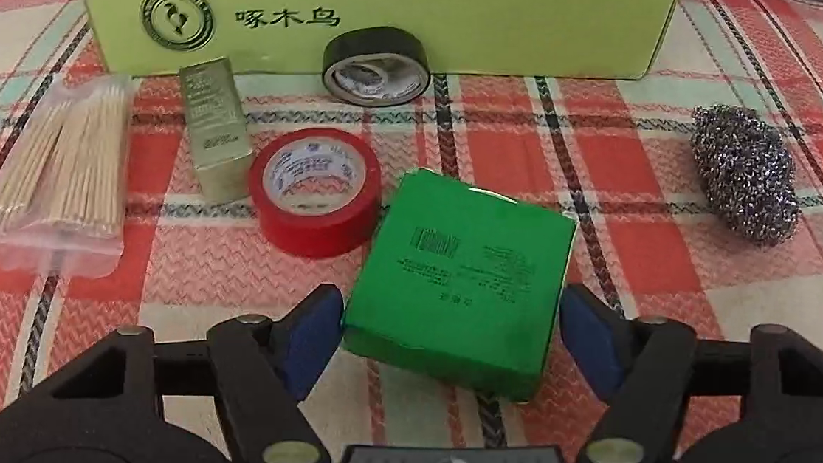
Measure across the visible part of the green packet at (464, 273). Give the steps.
Real size ≈ 5.6 cm
Edge pixels: (433, 377), (489, 192)
Size in the image = sqrt((489 - 433)^2 + (377 - 192)^2) = 193 px
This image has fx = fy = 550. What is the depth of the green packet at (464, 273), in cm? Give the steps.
Depth = focal length * real size / size in the image = 550 * 5.6 / 193 = 16.0 cm
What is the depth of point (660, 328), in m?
0.096
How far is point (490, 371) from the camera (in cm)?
13.5
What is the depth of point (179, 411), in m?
0.136
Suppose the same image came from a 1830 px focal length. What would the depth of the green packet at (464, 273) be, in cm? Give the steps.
Depth = focal length * real size / size in the image = 1830 * 5.6 / 193 = 53.1 cm
